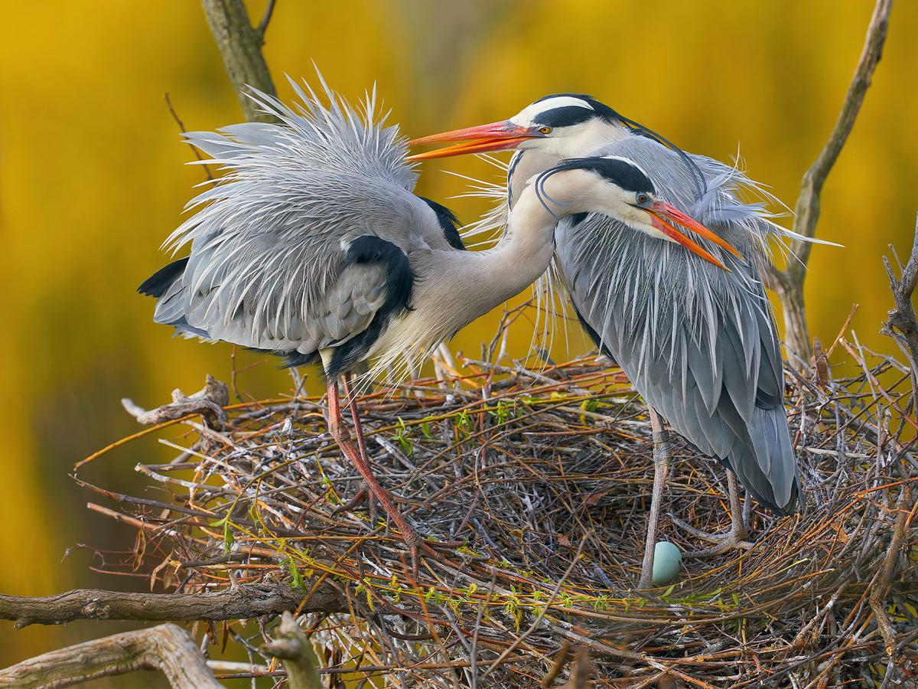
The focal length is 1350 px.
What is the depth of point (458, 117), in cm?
176.1
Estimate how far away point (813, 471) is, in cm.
132.7
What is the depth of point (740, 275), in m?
1.273
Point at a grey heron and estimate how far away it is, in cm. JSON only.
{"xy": [359, 247], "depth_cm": 121.8}
